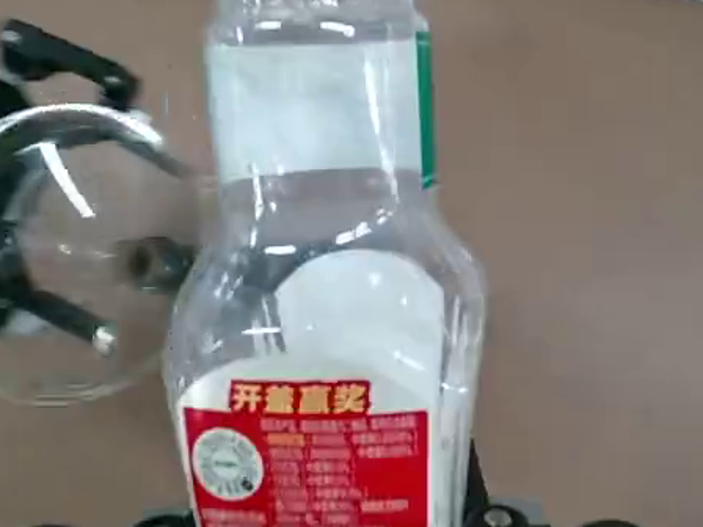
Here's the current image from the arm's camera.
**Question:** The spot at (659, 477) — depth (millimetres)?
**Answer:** 528 millimetres.

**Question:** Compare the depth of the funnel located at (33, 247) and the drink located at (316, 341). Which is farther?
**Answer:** The funnel.

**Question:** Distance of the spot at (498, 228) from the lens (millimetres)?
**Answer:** 575 millimetres.

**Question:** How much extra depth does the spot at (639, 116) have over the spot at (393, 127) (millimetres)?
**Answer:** 458 millimetres.

